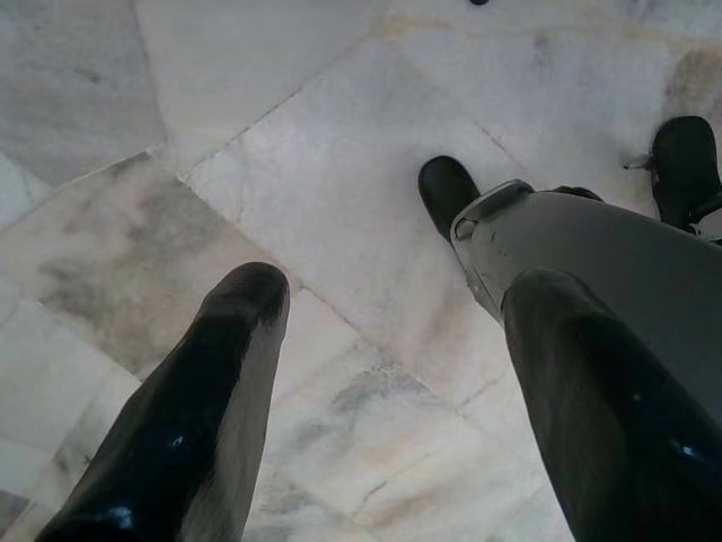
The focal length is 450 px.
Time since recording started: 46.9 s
Depth estimate for pixel (x=403, y=146), please. Answer in centimetres. Tell me briefly.
Answer:
About 58.1 cm from the camera.
Are the camera and pixel (x=113, y=113) less than 100 cm apart?
Answer:
Yes.
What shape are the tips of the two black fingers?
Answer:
Rounded
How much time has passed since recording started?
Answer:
46.9 s
Tell me if pixel (x=661, y=73) is farther away than pixel (x=578, y=302).
Answer:
Yes.
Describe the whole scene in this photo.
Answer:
Two glossy black fingers point down over a floor of pale, marbled stone tiles with grey and tan patches. On the right is a smooth grey object with black rounded parts near it, partly hidden behind one finger.
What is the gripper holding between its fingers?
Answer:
Nothing
How much distance separates the camera from the floor at (x=315, y=168), in centimetres? Tell me briefly.
Answer:
About 59.2 cm.
